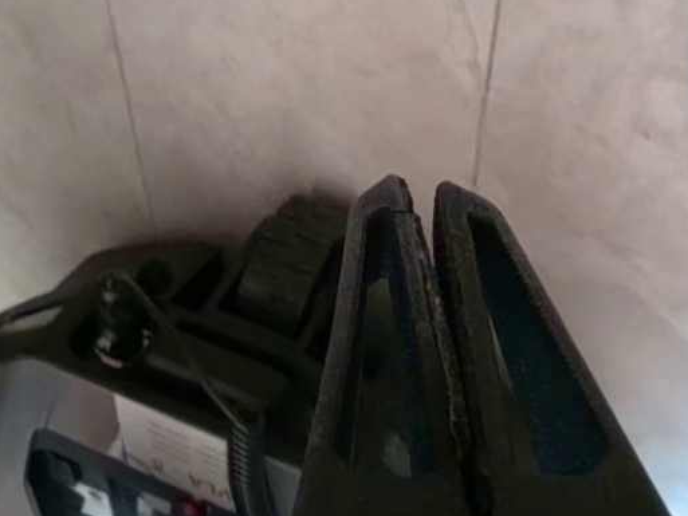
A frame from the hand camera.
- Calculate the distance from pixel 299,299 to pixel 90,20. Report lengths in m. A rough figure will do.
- 0.29 meters.
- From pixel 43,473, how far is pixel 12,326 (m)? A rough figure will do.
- 0.14 meters.
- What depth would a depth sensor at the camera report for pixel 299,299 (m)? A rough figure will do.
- 0.61 meters.
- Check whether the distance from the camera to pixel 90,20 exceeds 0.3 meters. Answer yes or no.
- Yes.
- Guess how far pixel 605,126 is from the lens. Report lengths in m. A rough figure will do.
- 0.56 meters.
